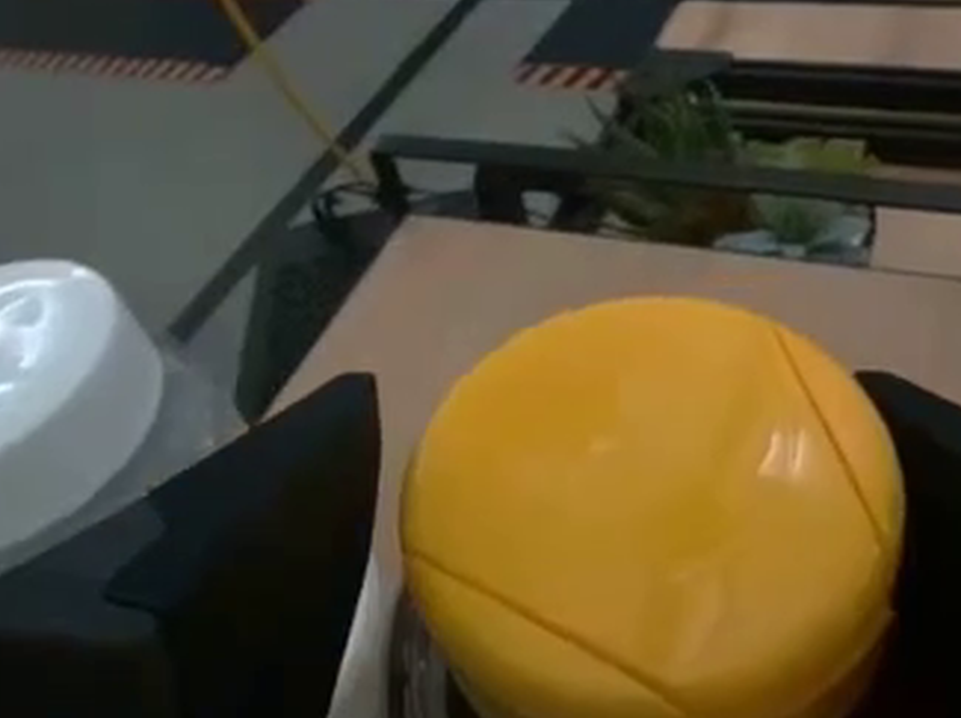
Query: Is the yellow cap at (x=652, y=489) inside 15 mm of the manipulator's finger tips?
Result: nope
